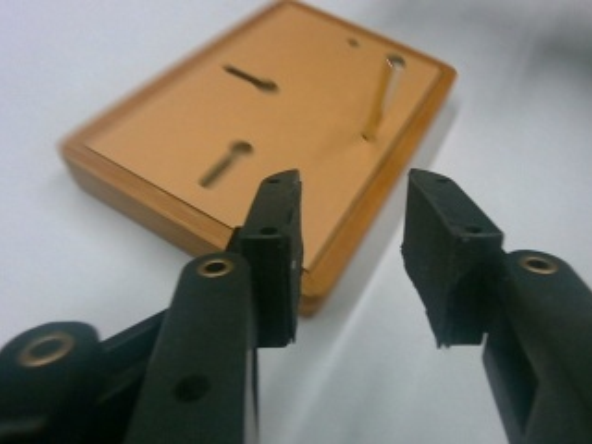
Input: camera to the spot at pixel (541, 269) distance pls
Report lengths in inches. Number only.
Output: 2.9
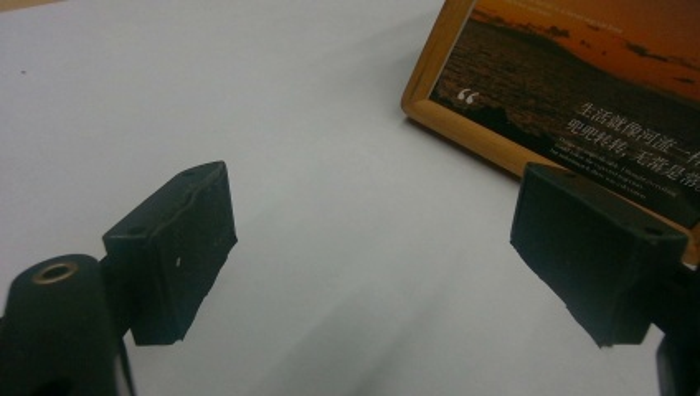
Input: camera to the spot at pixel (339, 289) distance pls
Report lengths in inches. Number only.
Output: 5.7
